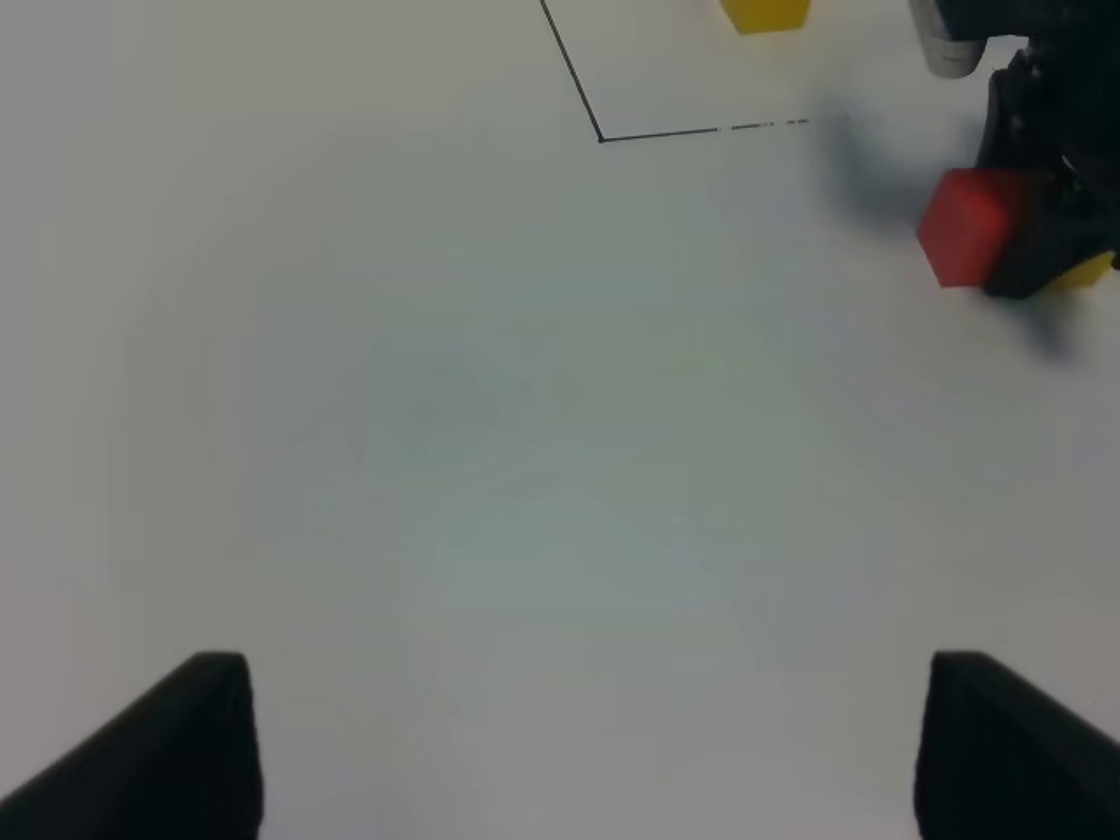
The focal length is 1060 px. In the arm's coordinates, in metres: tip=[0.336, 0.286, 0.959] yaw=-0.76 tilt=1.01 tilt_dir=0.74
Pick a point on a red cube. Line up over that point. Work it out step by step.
Red cube: pixel (963, 226)
Where the gripper would land: below the picture
Gap right in the picture ≈ 0.191 m
Gap up in the picture ≈ 0.287 m
Picture right, in the arm's axes = (cos(yaw), sin(yaw)) = (cos(-0.76), sin(-0.76)) = (0.725, -0.689)
Picture up, in the arm's axes = (-sin(yaw), cos(yaw)) = (0.689, 0.725)
Move = gap right × picture right + gap up × picture up = 0.191 × (0.725, -0.689) + 0.287 × (0.689, 0.725) = (0.336, 0.076) m
Target = tip + move = (0.336, 0.286) + (0.336, 0.076) = (0.672, 0.362) m
Distance to move = √(0.336² + 0.076²) = 0.344 m
Lined up to begin with (within 0.02 m)? 0.344 ≥ 0.02, so no
